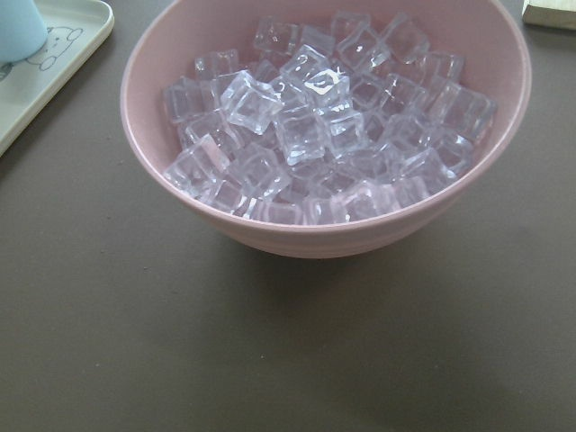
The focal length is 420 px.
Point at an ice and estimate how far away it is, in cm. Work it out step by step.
Pixel: (407, 40)
Opposite edges: (390, 23), (419, 55)
Size in pixels = sqrt((419 - 390)**2 + (55 - 23)**2) = 43 px
Physical size ~ 2.6 cm
Distance = focal length * physical size / size in pixels = 420 * 2.6 / 43 = 25.4 cm
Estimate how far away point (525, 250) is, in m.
0.26
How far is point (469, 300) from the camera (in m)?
0.24
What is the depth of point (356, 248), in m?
0.19
